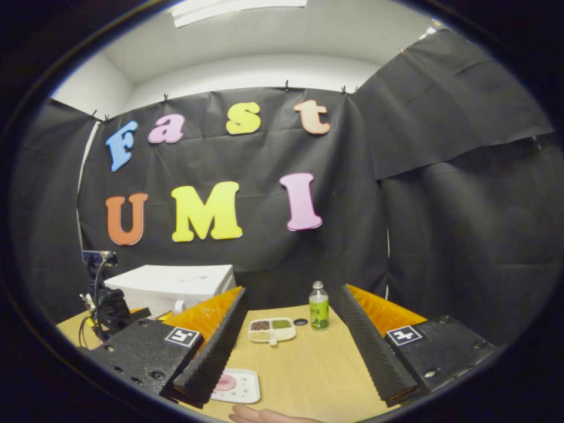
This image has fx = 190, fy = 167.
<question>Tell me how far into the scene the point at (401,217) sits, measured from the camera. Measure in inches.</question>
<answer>28.8in.</answer>
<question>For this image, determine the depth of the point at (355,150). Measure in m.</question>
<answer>0.925m.</answer>
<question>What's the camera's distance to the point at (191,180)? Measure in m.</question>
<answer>0.849m.</answer>
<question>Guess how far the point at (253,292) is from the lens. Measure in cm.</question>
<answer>80.5cm.</answer>
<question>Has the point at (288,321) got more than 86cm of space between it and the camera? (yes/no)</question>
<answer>No.</answer>
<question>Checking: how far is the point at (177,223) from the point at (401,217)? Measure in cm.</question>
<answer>105.9cm.</answer>
